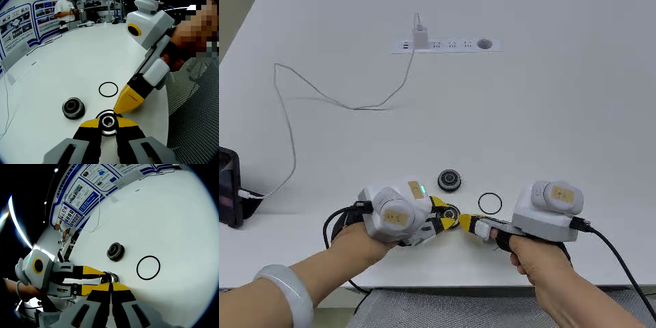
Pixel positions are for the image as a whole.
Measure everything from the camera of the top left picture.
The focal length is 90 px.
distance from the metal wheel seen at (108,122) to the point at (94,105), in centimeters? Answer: approx. 5.1 cm
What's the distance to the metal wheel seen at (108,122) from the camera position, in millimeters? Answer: approx. 128 mm
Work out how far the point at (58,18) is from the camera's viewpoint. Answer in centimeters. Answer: approx. 101.0 cm
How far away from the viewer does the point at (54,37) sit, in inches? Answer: approx. 33.3 in
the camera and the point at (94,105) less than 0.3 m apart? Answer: yes
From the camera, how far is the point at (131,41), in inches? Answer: approx. 17.1 in
